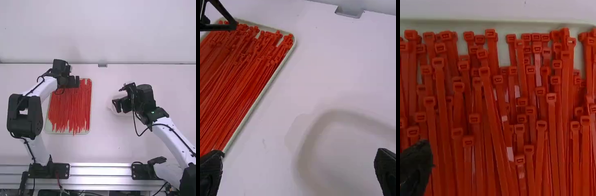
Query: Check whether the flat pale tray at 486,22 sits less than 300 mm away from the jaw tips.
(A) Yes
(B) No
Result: (A) Yes
